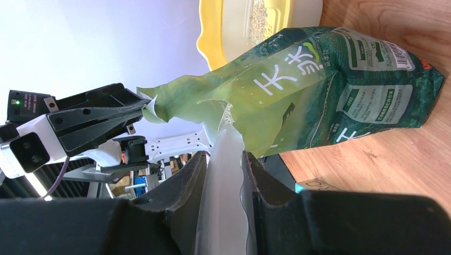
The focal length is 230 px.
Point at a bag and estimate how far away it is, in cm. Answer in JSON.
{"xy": [326, 86], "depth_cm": 22.3}
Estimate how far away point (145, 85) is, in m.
0.874
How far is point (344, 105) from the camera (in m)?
0.255
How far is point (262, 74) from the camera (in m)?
0.208
